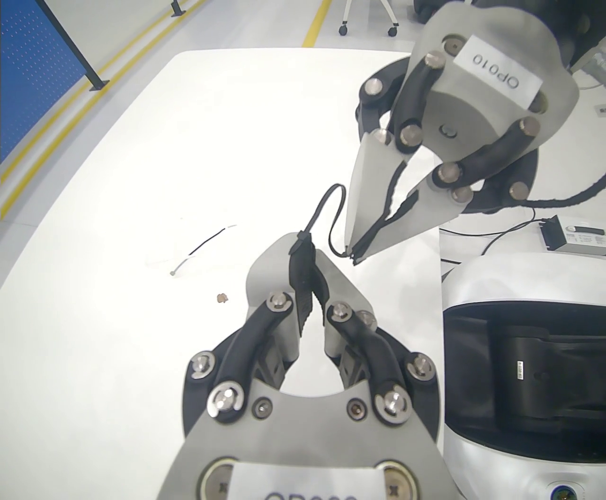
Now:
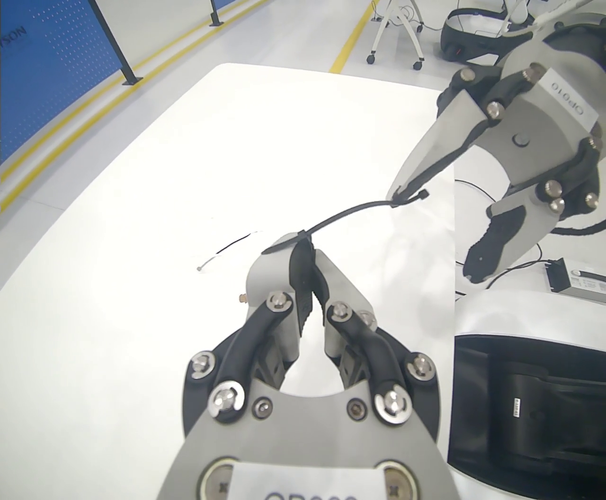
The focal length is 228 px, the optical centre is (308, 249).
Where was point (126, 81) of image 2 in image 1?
[92, 87]
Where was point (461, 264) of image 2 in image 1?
[453, 233]
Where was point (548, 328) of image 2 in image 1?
[546, 288]
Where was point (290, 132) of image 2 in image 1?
[256, 117]
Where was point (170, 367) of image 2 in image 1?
[155, 376]
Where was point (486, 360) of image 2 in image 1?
[486, 326]
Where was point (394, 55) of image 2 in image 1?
[367, 24]
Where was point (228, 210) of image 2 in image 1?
[199, 208]
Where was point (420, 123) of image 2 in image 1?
hidden
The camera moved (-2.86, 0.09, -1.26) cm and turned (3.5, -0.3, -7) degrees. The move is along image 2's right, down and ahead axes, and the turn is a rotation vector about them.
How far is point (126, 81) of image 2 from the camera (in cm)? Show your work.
Same point in image 1: (92, 87)
Lens distortion: too large to triangulate
Estimated depth ≈ 182.5 cm
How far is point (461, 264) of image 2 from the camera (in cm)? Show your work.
Same point in image 1: (453, 233)
Lens distortion: small
With the camera's turn undone = (453, 233) rotated by (-3.5, 0.3, 7) degrees = (455, 265)
Shift in x = 455 - 461 = -6 px, too small to triangulate
Estimated depth ≈ 94.4 cm
